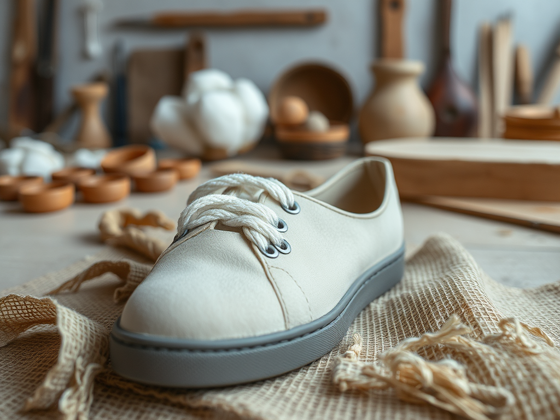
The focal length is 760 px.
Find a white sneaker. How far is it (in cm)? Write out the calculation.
Location: (261, 278)
Edges: (113, 366), (397, 197)
Apparent span = √((397 − 113)² + (366 − 197)²) = 330 px
Actual span ≈ 22.7 cm
Distance = focal length × actual span / apparent span = 760 × 22.7 / 330 = 52.3 cm
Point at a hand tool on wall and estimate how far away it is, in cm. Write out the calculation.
Location: (232, 19)
Edges: (116, 22), (326, 17)
Apparent span = √((326 − 116)² + (22 − 17)²) = 210 px
Actual span ≈ 33.3 cm
Distance = focal length × actual span / apparent span = 760 × 33.3 / 210 = 120.5 cm
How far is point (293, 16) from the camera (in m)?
1.190
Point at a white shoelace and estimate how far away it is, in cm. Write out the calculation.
Location: (238, 207)
Edges: (187, 203), (293, 207)
Apparent span = √((293 − 187)² + (207 − 203)²) = 106 px
Actual span ≈ 7.6 cm
Distance = focal length × actual span / apparent span = 760 × 7.6 / 106 = 54.5 cm
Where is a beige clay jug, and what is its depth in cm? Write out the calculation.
Location: (396, 103)
Edges: (391, 138), (402, 60)
Apparent span = √((402 − 391)² + (138 − 60)²) = 79 px
Actual span ≈ 11.0 cm
Distance = focal length × actual span / apparent span = 760 × 11.0 / 79 = 105.8 cm
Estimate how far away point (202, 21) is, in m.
1.225
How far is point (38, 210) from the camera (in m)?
0.831
